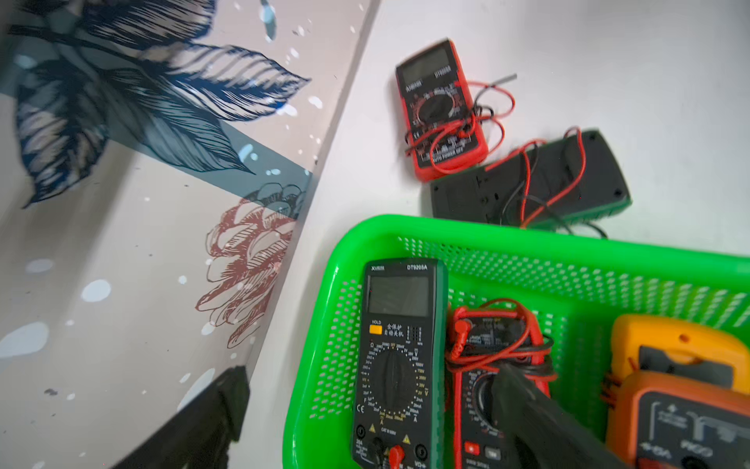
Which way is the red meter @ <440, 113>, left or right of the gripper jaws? right
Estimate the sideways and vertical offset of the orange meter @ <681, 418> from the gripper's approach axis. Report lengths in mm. right: 173 millimetres and down: 65 millimetres
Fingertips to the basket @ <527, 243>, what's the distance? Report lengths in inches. 6.3 inches
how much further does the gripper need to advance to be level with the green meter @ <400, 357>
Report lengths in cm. 9.8 centimetres
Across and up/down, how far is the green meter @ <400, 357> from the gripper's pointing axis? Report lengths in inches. right: 1.1 inches and down: 4.4 inches
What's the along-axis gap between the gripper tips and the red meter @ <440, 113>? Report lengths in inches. 11.6 inches
